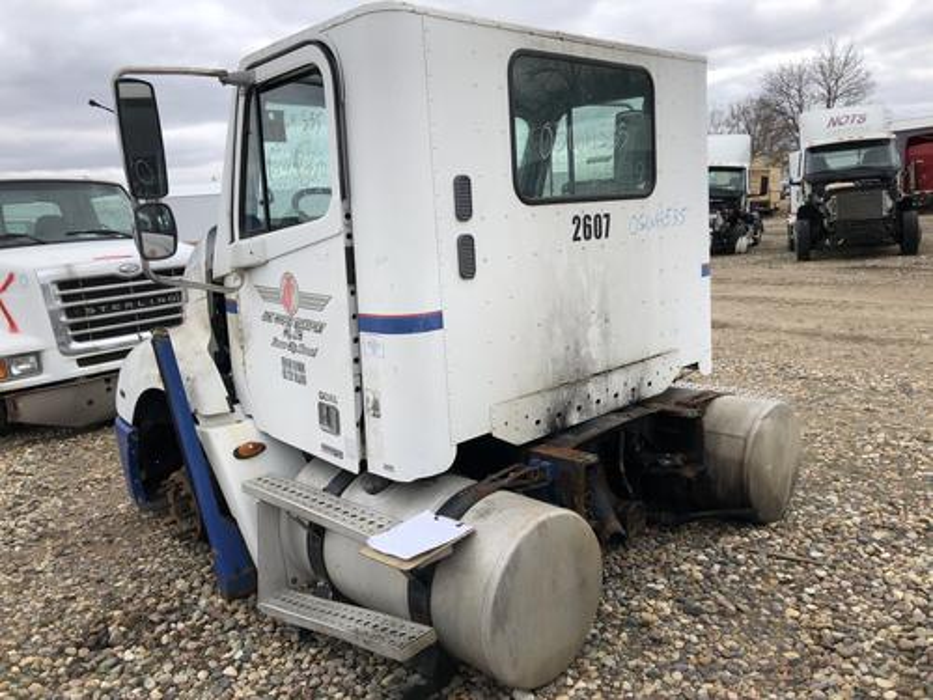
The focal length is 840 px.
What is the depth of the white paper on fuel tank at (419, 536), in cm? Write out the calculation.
Edges: (366, 543), (473, 529)
True span ≈ 36.8 cm
Span in the image = √((473 - 366)² + (543 - 529)²) = 108 px
Depth = focal length × true span / span in the image = 840 × 36.8 / 108 = 286.2 cm
